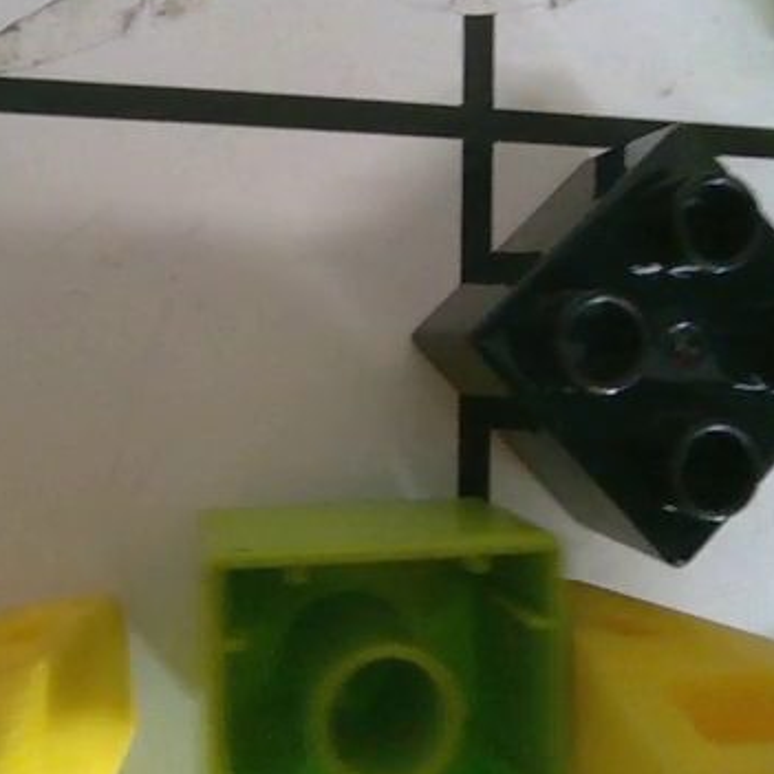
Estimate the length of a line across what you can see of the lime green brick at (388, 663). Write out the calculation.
Physical size ≈ 3.2 cm
Edges: (206, 663), (565, 663)
Size in pixels = 565 - 206 = 359 px
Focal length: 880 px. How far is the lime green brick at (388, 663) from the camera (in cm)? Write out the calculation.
Depth = focal length * physical size / size in pixels = 880 * 3.2 / 359 = 7.8 cm
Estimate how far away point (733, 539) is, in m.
0.105
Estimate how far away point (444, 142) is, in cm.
10.1
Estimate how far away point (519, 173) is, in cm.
10.2
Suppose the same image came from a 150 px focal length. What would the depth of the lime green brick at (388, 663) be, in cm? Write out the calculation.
Depth = focal length * physical size / size in pixels = 150 * 3.2 / 359 = 1.3 cm
